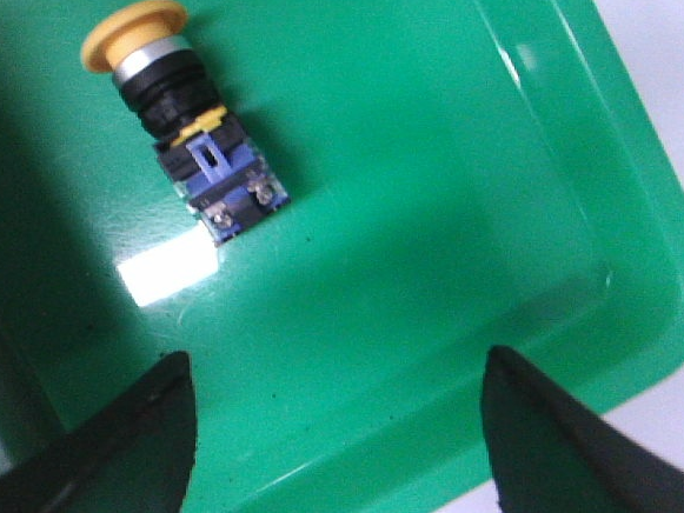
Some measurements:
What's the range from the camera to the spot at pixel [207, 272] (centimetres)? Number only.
21.8
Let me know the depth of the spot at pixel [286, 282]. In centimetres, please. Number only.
22.2
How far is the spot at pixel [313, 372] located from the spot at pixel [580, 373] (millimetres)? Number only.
97
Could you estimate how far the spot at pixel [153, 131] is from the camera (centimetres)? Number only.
18.9
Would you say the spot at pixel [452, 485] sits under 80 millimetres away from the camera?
Nope.
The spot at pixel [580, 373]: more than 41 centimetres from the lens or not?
Nope.
